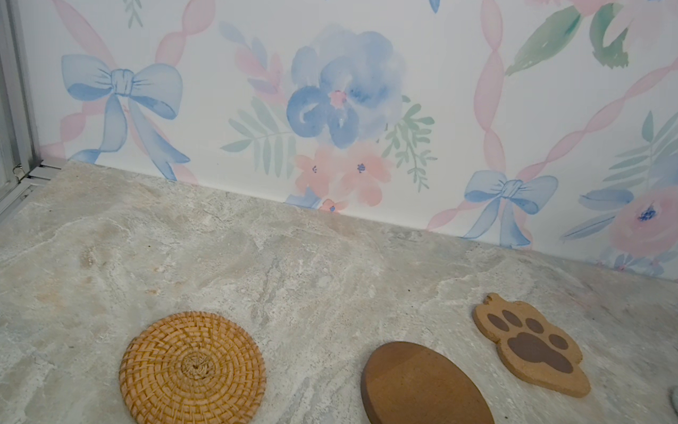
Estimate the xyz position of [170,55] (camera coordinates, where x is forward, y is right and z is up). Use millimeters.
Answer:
(418, -204, 175)

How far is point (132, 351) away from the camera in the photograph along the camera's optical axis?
23.9cm

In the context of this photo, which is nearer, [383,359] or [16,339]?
[16,339]

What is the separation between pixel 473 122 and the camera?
545 millimetres

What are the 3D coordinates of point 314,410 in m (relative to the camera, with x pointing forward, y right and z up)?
(0.263, -0.020, -0.143)

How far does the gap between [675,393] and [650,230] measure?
34.7 cm

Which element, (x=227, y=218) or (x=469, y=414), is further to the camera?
(x=227, y=218)

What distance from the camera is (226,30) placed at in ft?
1.381

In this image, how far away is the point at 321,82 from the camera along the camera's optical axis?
1.552ft

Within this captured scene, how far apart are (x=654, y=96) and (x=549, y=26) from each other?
0.642 ft

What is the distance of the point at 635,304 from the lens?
0.595 meters

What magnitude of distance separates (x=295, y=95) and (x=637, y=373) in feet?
1.632

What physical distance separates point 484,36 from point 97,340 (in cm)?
52.2

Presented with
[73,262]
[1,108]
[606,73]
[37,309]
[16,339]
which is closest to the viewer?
[16,339]

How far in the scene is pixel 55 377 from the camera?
209 millimetres

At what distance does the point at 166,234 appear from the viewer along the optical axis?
0.363 meters

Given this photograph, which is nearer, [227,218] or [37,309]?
[37,309]

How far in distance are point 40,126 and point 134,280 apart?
0.285 meters

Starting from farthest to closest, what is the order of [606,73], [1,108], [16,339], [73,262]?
[606,73], [1,108], [73,262], [16,339]

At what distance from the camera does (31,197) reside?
0.341 metres

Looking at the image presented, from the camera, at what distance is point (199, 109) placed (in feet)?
1.489

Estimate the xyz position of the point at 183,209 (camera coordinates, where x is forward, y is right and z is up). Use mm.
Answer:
(410, -190, 3)

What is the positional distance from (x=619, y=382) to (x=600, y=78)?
35.5 centimetres
